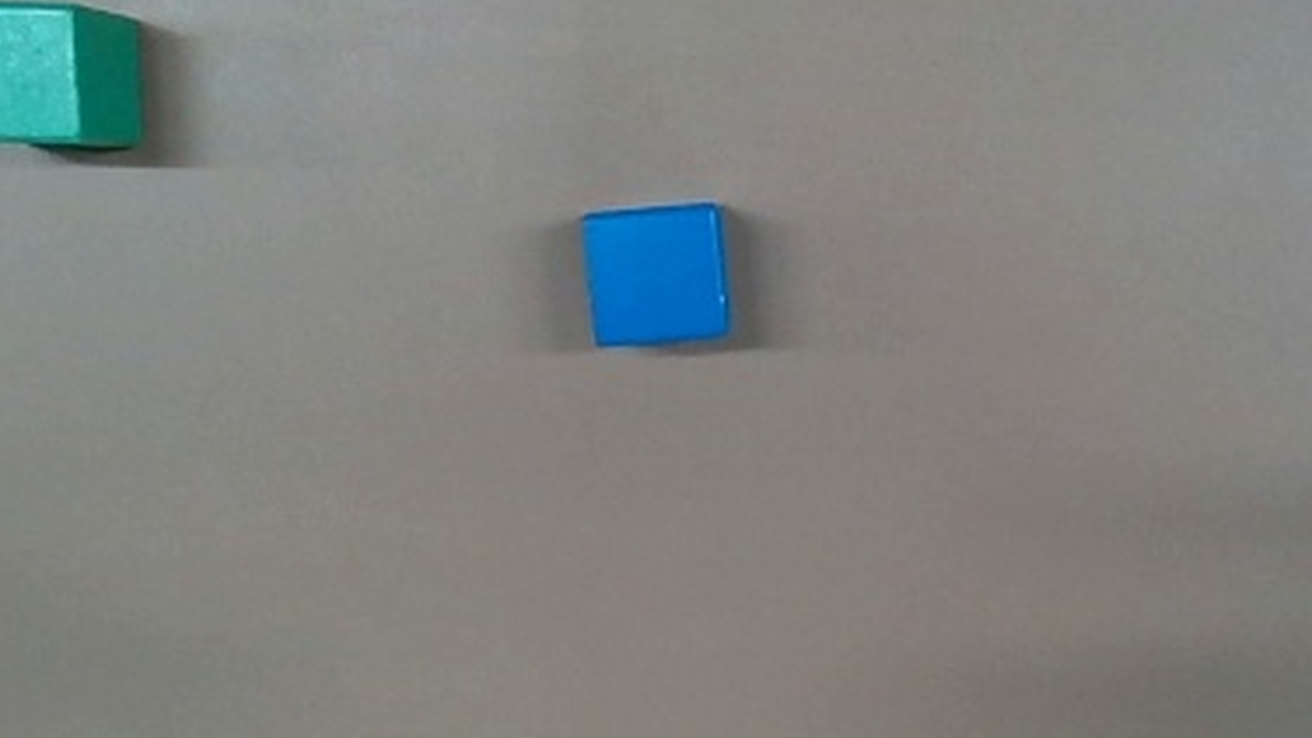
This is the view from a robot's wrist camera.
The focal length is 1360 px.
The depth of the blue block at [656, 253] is 503 millimeters.
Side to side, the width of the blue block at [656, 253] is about 51 millimeters.
